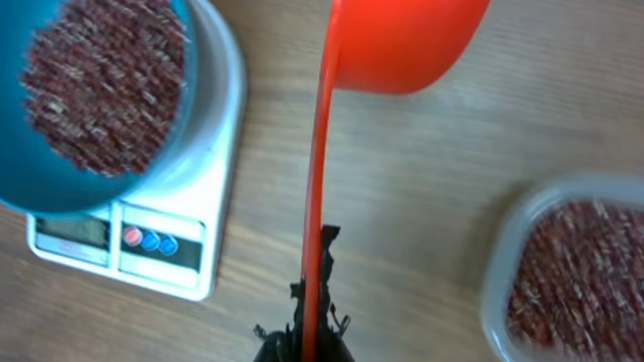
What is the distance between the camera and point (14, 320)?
about 37.0 cm

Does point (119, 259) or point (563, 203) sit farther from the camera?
point (119, 259)

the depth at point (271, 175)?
about 32.6 cm

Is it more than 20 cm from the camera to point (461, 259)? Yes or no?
yes

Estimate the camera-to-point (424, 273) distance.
about 31.1 cm

